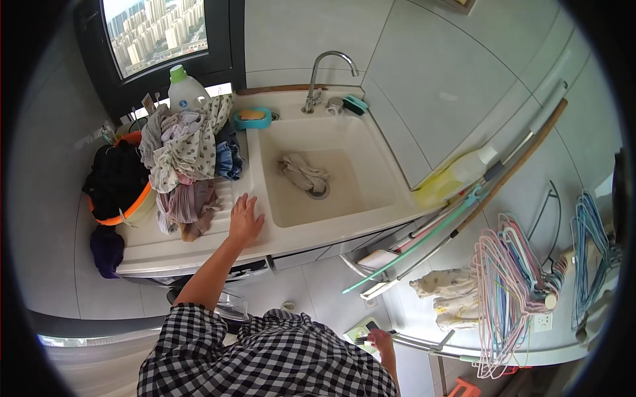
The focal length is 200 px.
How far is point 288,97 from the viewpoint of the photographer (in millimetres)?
742

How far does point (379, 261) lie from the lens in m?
1.149

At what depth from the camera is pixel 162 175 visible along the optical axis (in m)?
0.410

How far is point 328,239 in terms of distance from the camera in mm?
615

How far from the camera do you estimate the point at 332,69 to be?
710mm

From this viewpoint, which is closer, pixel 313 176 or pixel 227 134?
pixel 227 134

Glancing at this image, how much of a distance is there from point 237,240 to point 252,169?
0.882 feet

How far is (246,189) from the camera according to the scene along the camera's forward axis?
59.2 centimetres

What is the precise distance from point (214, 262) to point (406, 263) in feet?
3.129

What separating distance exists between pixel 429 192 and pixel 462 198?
0.488ft

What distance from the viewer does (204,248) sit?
501 millimetres

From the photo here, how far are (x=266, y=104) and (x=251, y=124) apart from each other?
0.379ft

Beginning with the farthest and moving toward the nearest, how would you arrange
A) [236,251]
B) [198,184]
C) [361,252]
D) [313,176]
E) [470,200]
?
[361,252] → [313,176] → [470,200] → [198,184] → [236,251]

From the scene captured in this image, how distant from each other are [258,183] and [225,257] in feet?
0.887

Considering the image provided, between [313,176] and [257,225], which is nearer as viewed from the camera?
[257,225]

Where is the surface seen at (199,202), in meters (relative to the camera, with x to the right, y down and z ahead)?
(-0.326, 0.012, 0.487)

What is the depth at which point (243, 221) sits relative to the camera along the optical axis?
0.477 m

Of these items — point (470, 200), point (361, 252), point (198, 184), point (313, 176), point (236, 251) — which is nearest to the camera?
point (236, 251)

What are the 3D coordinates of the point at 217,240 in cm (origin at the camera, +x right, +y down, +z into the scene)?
(-29.0, 12.2, 52.3)

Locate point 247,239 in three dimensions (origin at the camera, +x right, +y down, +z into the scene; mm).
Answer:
(-170, 99, 463)

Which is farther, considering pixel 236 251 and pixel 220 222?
pixel 220 222

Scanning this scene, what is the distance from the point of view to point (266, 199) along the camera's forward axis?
58.2 centimetres

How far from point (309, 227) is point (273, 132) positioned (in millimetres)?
448
